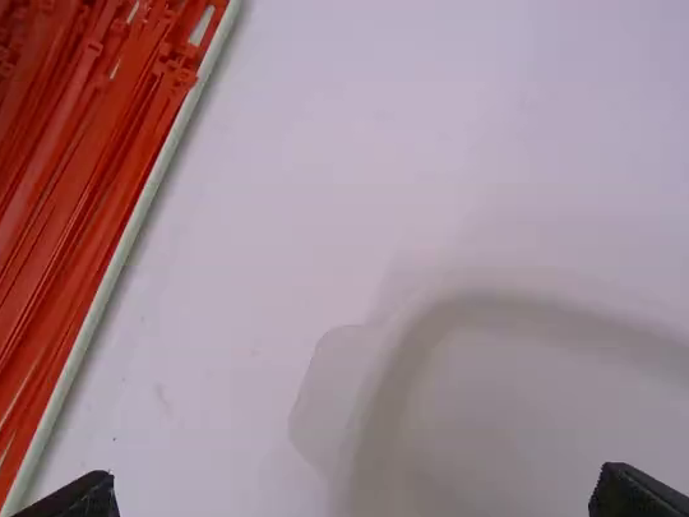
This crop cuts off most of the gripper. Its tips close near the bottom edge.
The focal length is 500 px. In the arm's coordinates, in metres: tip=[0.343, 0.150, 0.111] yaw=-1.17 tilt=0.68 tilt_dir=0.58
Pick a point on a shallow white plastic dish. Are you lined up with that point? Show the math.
Shallow white plastic dish: at (459, 421)
Going straight down, the gripper lands at: (403, 450)
Error right in the picture ~ 0.027 m
Error up in the picture ~ 0.012 m
Picture right, in the arm's axes = (cos(yaw), sin(yaw)) = (cos(-1.17), sin(-1.17)) = (0.390, -0.921)
Picture up, in the arm's axes = (-sin(yaw), cos(yaw)) = (0.921, 0.390)
Move = error right * picture right + error up * picture up = 0.027 * (0.390, -0.921) + 0.012 * (0.921, 0.390) = (0.022, -0.020) m
Target = tip + move = (0.343, 0.150) + (0.022, -0.020) = (0.365, 0.130) m
Length of the move = sqrt(0.022**2 + (-0.020)**2) = 0.030 m
Lined up (within 0.02 m)? 0.030 >= 0.02, so no
